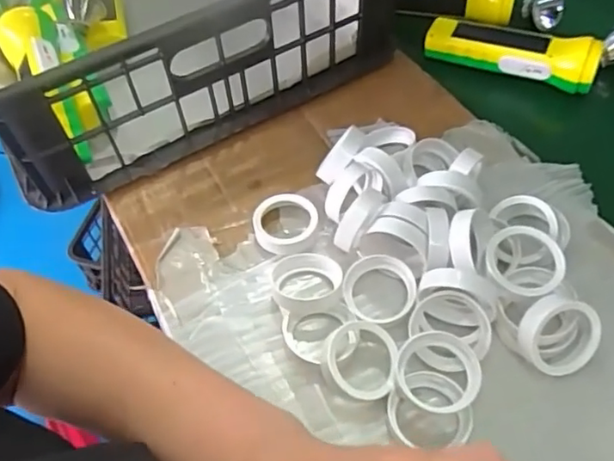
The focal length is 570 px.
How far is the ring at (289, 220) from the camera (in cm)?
46.4
